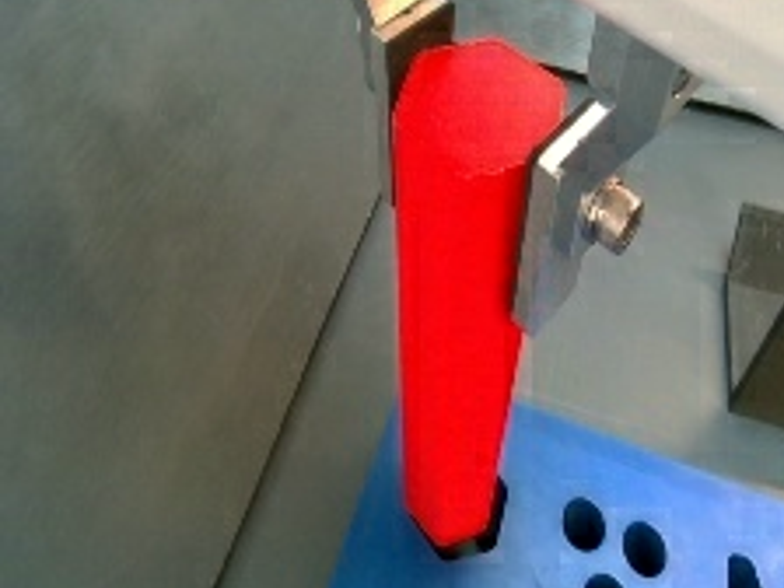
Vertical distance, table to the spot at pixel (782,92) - 0.237 meters.
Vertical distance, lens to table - 0.273 meters.
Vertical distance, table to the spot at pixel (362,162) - 0.016 meters.
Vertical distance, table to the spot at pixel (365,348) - 0.000 meters.
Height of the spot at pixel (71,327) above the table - 0.091 meters.
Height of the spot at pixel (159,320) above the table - 0.068 meters.
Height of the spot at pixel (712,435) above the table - 0.000 meters.
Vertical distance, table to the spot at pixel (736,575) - 0.042 meters.
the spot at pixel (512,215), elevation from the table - 0.190 meters.
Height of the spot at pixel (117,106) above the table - 0.117 meters.
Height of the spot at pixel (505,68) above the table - 0.200 meters.
